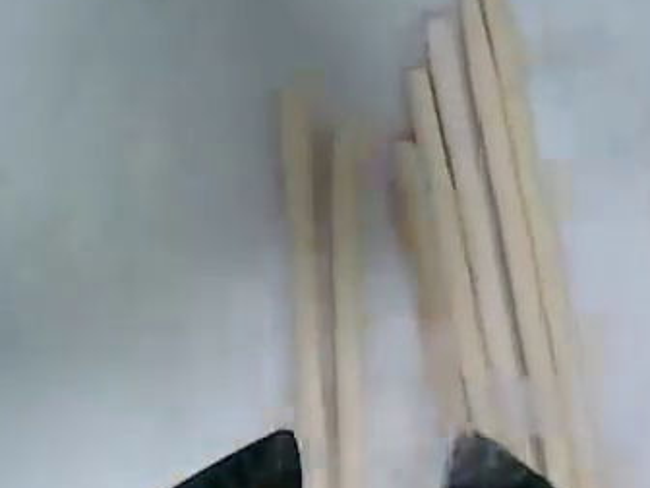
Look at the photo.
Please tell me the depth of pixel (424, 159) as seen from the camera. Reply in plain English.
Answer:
It's about 17.3 centimeters away.
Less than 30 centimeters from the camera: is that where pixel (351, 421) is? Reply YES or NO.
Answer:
YES.
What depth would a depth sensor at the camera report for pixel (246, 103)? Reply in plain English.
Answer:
About 16.7 centimeters.
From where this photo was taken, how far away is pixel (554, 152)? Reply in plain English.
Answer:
Around 17.8 centimeters.
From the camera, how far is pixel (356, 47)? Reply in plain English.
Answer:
Around 17.2 centimeters.
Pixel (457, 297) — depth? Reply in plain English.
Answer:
About 17.2 centimeters from the camera.
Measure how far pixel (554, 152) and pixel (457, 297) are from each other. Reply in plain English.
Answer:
Just about 3.6 centimeters.
